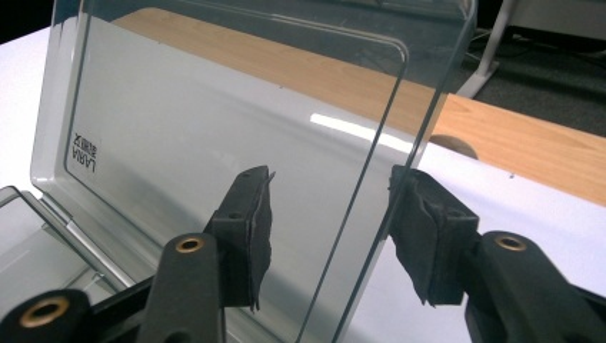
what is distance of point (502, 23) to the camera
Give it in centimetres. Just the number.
119.0
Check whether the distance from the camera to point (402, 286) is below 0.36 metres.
Yes
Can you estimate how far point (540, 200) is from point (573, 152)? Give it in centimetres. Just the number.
8.6
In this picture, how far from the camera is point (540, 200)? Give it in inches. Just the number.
7.4
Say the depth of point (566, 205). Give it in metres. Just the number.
0.185
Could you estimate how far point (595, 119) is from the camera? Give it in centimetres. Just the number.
118.9
